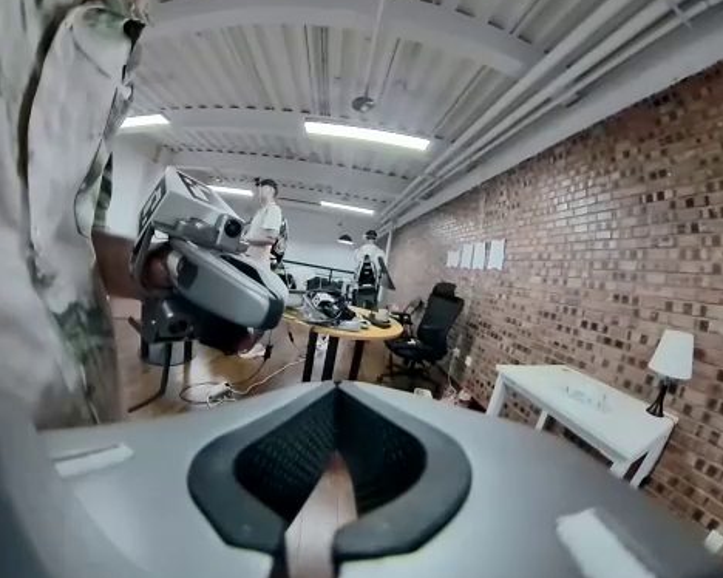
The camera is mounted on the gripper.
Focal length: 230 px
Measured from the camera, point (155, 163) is 3.2 m away.
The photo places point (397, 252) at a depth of 5.6 m.
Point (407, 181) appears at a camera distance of 4.1 m.
